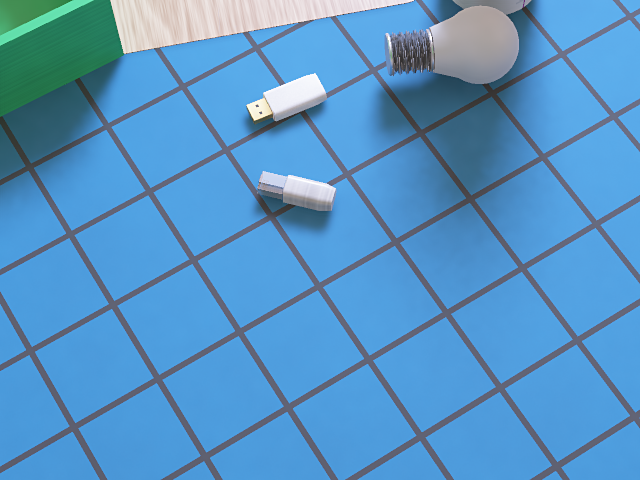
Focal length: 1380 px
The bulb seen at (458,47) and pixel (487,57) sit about 1.8 cm from each other.
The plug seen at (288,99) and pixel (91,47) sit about 11.9 cm from each other.
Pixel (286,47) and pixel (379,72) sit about 5.9 cm from each other.
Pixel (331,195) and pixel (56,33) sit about 18.0 cm from each other.
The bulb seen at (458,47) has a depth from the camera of 78.8 cm.
